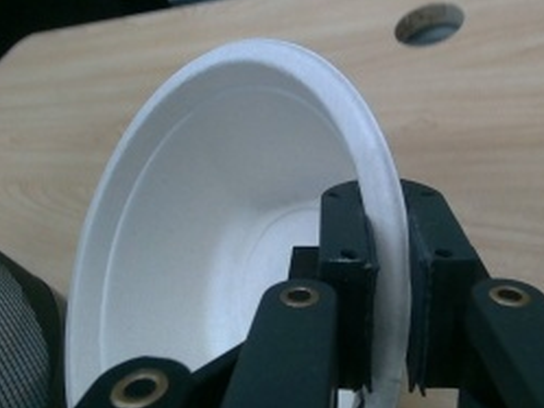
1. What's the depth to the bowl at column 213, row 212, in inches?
Approximately 7.9 in.
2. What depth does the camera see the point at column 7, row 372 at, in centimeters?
Its depth is about 23.9 cm.
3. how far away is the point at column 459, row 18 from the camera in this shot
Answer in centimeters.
31.4 cm or so.
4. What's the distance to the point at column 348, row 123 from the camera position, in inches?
Looks like 4.0 in.
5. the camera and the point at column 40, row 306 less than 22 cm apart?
No
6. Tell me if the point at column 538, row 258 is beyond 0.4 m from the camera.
No
